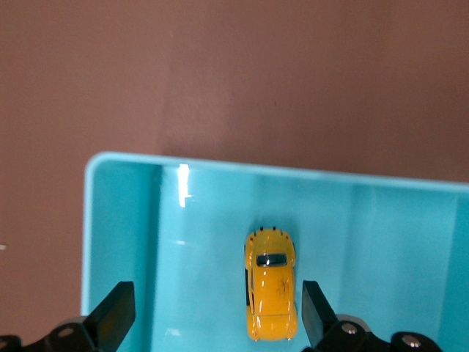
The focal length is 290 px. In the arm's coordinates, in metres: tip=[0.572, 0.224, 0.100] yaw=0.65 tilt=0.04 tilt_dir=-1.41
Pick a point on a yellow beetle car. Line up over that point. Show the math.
Yellow beetle car: pixel (271, 293)
Where the gripper would land: (228, 230)
Error right in the picture: about 0.037 m
Error up in the picture: about -0.039 m
Picture right, in the arm's axes = (cos(yaw), sin(yaw)) = (cos(0.65), sin(0.65)) = (0.796, 0.605)
Picture up, in the arm's axes = (-sin(yaw), cos(yaw)) = (-0.605, 0.796)
Move = error right * picture right + error up * picture up = 0.037 * (0.796, 0.605) + (-0.039) * (-0.605, 0.796) = (0.053, -0.009) m
Target = tip + move = (0.572, 0.224) + (0.053, -0.009) = (0.625, 0.215) m
Length of the move = sqrt(0.053^2 + (-0.009)^2) = 0.054 m
Lined up already (within 0.02 m)? 0.054 >= 0.02, so no
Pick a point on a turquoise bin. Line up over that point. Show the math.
Turquoise bin: pixel (117, 219)
Where the gripper would land: (228, 230)
Error right in the picture: about -0.079 m
Error up in the picture: about 0.028 m
Picture right, in the arm's axes = (cos(yaw), sin(yaw)) = (cos(0.65), sin(0.65)) = (0.796, 0.605)
Picture up, in the arm's axes = (-sin(yaw), cos(yaw)) = (-0.605, 0.796)
Move = error right * picture right + error up * picture up = -0.079 * (0.796, 0.605) + 0.028 * (-0.605, 0.796) = (-0.080, -0.026) m
Target = tip + move = (0.572, 0.224) + (-0.080, -0.026) = (0.492, 0.198) m
Length of the move = sqrt((-0.080)^2 + (-0.026)^2) = 0.084 m
Lined up already (within 0.02 m)? 0.084 >= 0.02, so no
